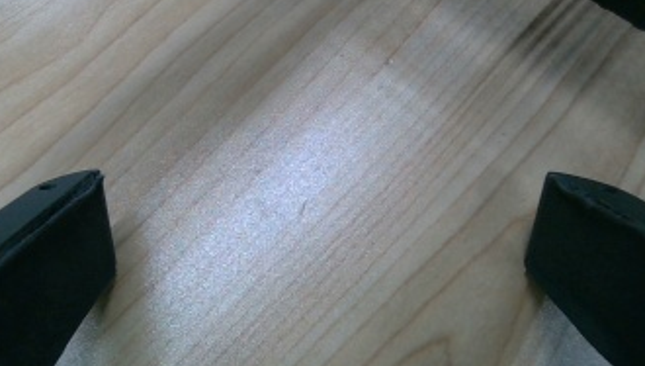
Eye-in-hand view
Q1. Point [401, 361] or point [32, 237], farther from camera? Tell me briefly.
A1. Point [401, 361], it's more distant.

Q2. Work out how far point [563, 132] is from the camera's viewpoint. Use meters. Roughly is fine. Tell me briefly.
A2. Estimated at 0.13 m.

Q3. Depth estimate for point [266, 34], please. Use meters. Roughly is fine. Tell me briefly.
A3. Roughly 0.13 m.

Q4. Find the depth of point [505, 304]. Use meters. Roughly is fine. Tell me briefly.
A4. Roughly 0.10 m from the viewpoint.

Q5. What distance is point [114, 73] from the camera at (meters)? Roughly is fine. Tell me briefly.
A5. It's roughly 0.12 m from the lens.

Q6. how far between point [266, 34] and point [401, 361]
Use meters. Roughly is fine. Tell me briefly.
A6. My estimate is 0.10 m.

Q7. Between point [32, 237] and point [114, 24], what's the distance (meters)? Roughly is fine. Tell me briefly.
A7. Close to 0.09 m.

